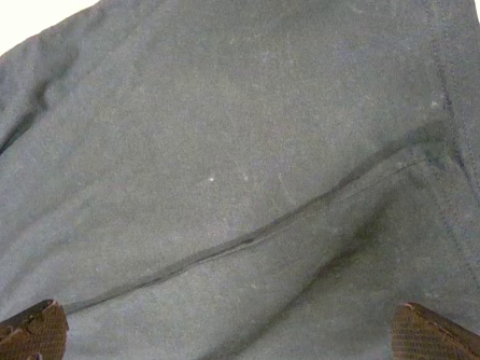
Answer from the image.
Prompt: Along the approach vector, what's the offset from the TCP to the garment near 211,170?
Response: 0.153 m

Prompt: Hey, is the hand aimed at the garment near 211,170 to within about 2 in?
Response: yes

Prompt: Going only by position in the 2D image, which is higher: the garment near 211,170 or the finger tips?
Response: the garment near 211,170

